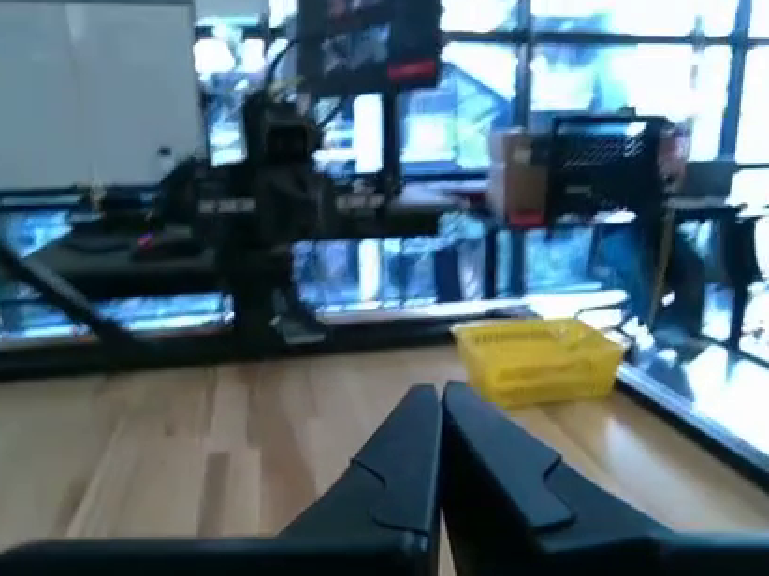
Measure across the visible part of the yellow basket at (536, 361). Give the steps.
Physical span ≈ 15.1 cm
Edge pixels: (464, 363), (618, 363)
Apparent span = 618 − 464 = 154 px
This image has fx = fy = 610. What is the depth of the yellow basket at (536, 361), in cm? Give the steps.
Distance = focal length × physical span / apparent span = 610 × 15.1 / 154 = 59.8 cm
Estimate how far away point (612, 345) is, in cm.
60.6
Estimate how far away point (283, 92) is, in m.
0.59
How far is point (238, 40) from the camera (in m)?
2.71
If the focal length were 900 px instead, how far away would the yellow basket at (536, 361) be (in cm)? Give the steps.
Distance = focal length × physical span / apparent span = 900 × 15.1 / 154 = 88.2 cm
